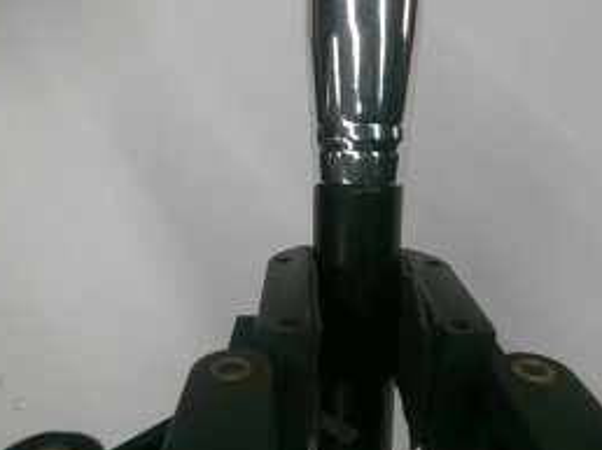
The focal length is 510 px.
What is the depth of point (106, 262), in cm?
18.6
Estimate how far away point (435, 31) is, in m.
0.210
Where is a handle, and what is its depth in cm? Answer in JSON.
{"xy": [355, 350], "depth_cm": 8.4}
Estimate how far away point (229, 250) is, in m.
0.185
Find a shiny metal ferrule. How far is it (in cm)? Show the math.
Location: (360, 80)
Edge pixels: (316, 92), (404, 92)
Apparent size = 404 - 316 = 88 px
Real size ≈ 1.3 cm
Distance = focal length * real size / apparent size = 510 * 1.3 / 88 = 7.5 cm
